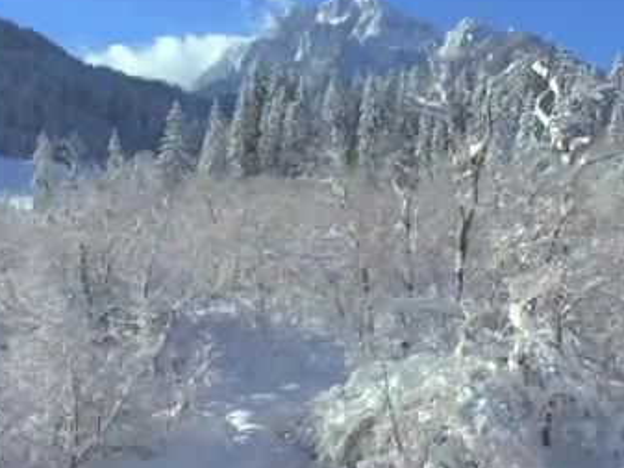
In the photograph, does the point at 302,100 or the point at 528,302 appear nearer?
the point at 528,302

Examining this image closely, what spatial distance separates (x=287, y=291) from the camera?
38.3 meters

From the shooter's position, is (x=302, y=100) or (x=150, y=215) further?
(x=302, y=100)

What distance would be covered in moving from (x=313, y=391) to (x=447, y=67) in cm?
1242

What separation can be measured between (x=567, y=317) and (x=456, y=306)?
341 cm

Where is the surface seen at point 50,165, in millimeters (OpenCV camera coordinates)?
(-18337, -4829, 65083)

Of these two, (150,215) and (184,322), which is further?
(150,215)

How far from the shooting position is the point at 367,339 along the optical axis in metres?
32.2

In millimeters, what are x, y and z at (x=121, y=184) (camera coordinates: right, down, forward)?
(-8530, -2246, 41302)

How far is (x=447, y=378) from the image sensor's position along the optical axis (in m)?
25.7

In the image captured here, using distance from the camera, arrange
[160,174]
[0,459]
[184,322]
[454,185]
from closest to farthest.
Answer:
[0,459]
[454,185]
[184,322]
[160,174]

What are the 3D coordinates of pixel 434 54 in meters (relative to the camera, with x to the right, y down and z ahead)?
(4.13, -6.06, 30.50)

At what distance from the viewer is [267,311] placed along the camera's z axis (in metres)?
37.8

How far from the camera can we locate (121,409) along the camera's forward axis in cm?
2679

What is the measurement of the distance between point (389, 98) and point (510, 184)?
3614 cm

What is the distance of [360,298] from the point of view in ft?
119

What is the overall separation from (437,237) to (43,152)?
35.3 meters

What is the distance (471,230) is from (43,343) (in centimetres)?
1483

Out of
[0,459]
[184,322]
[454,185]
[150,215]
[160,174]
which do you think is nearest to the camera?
[0,459]

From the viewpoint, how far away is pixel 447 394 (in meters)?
25.2

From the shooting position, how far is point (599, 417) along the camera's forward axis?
25481mm

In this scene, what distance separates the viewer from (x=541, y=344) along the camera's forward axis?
25277 millimetres

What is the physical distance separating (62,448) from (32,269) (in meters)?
15.3
